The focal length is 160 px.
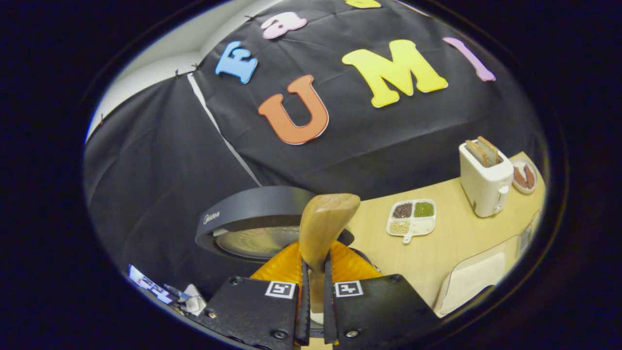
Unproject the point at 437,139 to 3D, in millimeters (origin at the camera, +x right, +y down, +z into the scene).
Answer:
(498, -176, 459)

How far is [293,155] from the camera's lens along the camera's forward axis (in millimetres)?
739

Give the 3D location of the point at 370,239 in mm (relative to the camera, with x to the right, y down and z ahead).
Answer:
(192, 233, 463)

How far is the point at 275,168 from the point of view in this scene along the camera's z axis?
2.591ft

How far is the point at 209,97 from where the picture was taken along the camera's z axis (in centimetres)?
63.7

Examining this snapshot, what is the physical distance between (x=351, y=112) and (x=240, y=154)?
0.59 m

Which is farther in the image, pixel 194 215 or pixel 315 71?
pixel 194 215

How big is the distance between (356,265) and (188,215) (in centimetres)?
112.0

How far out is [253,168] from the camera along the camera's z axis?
808 mm

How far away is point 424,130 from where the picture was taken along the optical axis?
0.47 metres

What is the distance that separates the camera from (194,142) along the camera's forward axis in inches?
26.20

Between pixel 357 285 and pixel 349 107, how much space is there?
633 mm

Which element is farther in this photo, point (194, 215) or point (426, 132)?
point (194, 215)

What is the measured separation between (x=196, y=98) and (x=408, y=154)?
3.821ft

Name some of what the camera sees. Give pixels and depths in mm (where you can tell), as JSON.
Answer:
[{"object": "wooden spoon", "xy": [323, 228], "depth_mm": 90}, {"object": "toaster", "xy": [485, 182]}, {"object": "table", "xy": [438, 253]}, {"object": "compartment dish", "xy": [412, 217], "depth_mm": 425}]

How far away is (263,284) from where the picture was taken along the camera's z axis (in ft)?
0.20

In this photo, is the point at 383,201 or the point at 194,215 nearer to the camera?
the point at 383,201

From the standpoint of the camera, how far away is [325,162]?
2.300 feet
